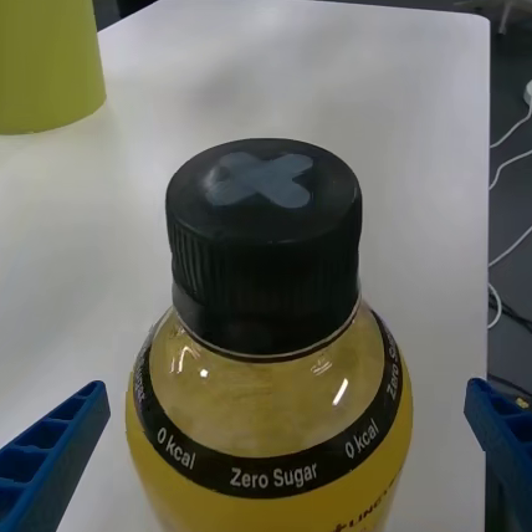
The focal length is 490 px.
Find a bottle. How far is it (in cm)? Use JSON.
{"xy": [270, 428], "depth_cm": 8.3}
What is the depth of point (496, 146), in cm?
201.2
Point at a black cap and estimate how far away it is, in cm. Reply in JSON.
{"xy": [251, 245], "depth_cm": 6.6}
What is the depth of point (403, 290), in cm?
34.9
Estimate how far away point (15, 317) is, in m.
0.328
